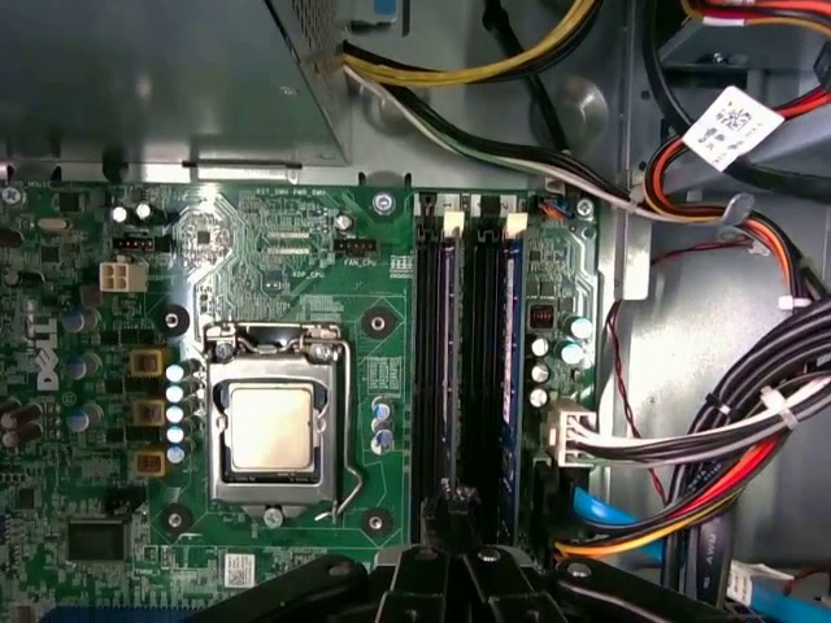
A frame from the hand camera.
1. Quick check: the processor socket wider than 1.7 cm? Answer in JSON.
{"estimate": true}
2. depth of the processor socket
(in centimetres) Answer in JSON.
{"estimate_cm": 18.5}
